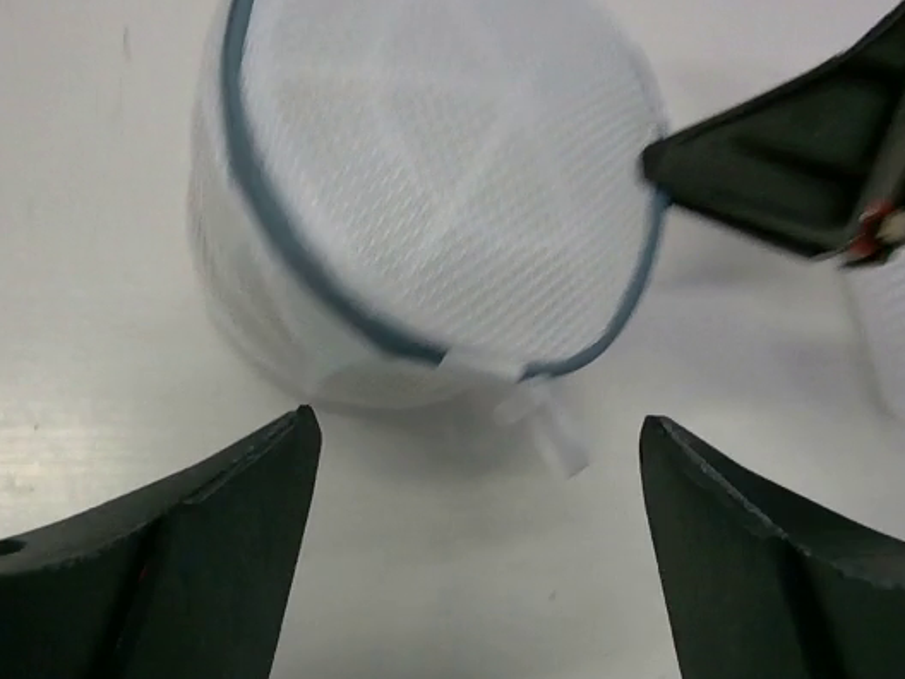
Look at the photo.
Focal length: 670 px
Q1. Determine how far the end effector tips are from the laundry bag at <431, 172>. Reply in plain English.
A1. Roughly 0.077 metres.

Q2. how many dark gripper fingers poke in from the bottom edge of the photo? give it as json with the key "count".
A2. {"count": 2}

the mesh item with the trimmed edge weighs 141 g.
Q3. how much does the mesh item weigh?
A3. it weighs 141 g.

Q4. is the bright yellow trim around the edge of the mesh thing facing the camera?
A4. the trim facing the camera isn't yellow, it's a greyish blue.

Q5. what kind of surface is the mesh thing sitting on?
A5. it's on a smooth, pale, slightly shiny surface that looks like a tabletop.

